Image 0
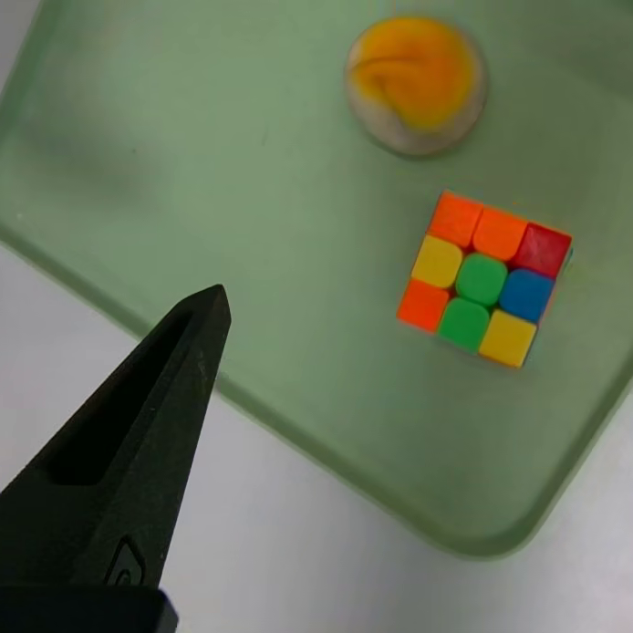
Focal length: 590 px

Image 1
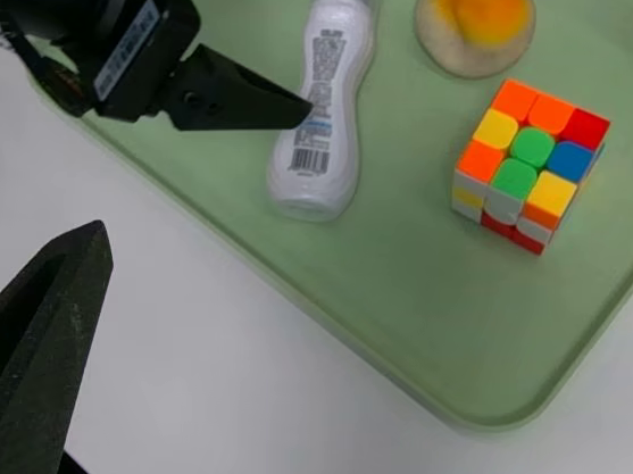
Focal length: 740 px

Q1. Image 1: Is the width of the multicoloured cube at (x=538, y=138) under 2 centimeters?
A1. No.

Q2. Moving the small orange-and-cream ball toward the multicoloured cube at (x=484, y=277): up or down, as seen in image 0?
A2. Down.

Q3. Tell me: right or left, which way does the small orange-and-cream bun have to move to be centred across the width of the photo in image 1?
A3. Left.

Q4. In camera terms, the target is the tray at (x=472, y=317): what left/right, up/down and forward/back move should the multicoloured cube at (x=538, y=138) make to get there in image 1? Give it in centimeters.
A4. Left 2.4 centimeters, down 8.7 centimeters, forward 3.7 centimeters.

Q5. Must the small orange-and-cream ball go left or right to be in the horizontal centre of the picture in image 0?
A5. Left.

